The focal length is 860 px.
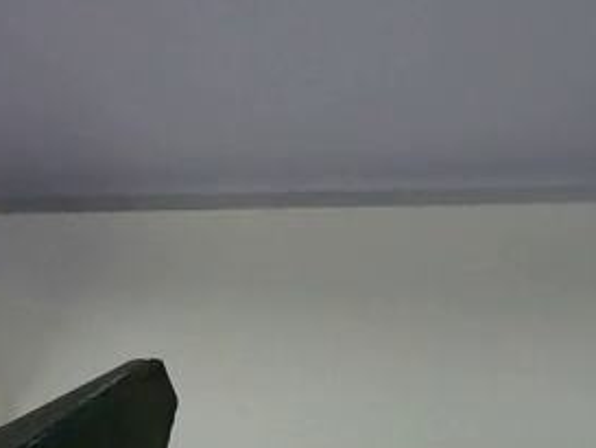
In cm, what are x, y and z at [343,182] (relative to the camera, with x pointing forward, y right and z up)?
(80.7, 4.4, 3.8)

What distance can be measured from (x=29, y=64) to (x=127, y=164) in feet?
0.406

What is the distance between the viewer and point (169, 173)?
2.721 ft

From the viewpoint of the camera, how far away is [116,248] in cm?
80.1

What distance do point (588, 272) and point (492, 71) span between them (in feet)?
0.602

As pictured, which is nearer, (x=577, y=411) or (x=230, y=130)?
(x=577, y=411)

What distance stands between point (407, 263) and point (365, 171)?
10.7cm

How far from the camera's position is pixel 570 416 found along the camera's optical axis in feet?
1.964

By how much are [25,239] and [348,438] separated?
379 millimetres

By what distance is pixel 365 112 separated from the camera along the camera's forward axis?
744 mm

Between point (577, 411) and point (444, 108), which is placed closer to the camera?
point (577, 411)

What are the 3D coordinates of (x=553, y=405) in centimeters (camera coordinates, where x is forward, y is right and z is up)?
(60.7, 18.6, -13.3)

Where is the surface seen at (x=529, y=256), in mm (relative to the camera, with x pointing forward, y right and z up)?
(710, 196, -28)

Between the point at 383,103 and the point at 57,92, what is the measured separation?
0.920 ft

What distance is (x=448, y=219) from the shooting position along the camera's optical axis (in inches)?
29.79

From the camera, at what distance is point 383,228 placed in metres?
0.761

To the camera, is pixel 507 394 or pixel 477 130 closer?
pixel 507 394

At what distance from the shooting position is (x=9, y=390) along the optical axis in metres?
0.707

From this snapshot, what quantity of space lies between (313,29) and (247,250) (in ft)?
0.661

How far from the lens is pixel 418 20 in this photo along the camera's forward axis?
0.672 metres

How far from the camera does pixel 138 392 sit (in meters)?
0.140
